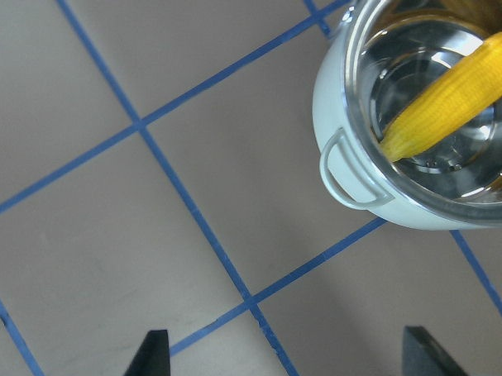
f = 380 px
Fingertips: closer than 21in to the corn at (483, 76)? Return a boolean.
true
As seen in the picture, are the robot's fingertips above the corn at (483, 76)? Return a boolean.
false
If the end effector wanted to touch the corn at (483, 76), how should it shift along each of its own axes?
7.7in to the right, 5.8in up, 7.8in forward
